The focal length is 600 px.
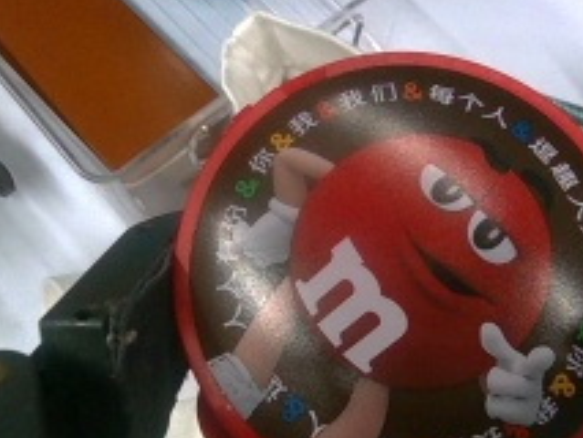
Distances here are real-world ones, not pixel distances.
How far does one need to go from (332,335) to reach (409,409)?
14mm

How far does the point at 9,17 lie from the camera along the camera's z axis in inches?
9.09

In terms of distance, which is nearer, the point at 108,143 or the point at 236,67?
the point at 236,67

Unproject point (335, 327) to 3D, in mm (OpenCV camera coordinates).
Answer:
(6, 15, 81)

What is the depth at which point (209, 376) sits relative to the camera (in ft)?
0.270

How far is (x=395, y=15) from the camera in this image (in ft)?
1.018

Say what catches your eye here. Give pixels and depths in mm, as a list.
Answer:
- round red tin [414, 294]: 81 mm

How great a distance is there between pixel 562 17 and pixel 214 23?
18.6cm

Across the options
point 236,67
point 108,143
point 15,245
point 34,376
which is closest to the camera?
point 34,376

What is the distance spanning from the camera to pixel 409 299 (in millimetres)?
81

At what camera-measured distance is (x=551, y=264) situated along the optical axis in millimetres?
80

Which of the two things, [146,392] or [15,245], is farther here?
[15,245]

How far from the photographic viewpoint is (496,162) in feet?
0.269

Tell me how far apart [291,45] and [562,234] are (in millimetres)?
121

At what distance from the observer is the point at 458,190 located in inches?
3.24

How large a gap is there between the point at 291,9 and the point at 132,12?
4.03 inches

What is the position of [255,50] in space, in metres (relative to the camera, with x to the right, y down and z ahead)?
(-0.010, -0.050, 0.179)

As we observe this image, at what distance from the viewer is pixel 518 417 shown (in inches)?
3.03
